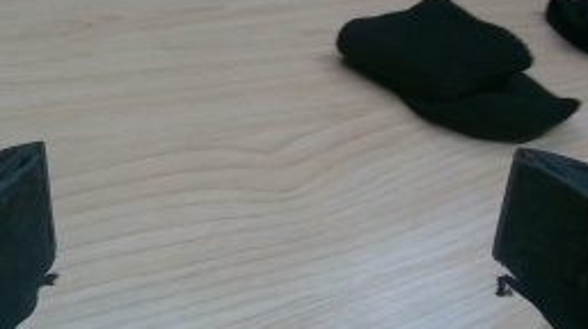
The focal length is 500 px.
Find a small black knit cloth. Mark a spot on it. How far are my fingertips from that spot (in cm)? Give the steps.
Where the fingertips would meet: pixel (271, 184), depth ~ 11.4 cm
Small black knit cloth: pixel (445, 58), depth ~ 24.5 cm
Ahead = object depth - fingertip depth = 24.5 - 11.4 = 13.1 cm
Right of the fingertips ~ 9.7 cm
Down from the fingertips ~ -5.4 cm
Straight-line distance = sqrt(ahead**2 + right**2 + down**2) = sqrt(13.1**2 + 9.7**2 + (-5.4)**2) = 17.2 cm
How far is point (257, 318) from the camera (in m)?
0.154
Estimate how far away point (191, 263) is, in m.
0.170
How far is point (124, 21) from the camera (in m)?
0.323
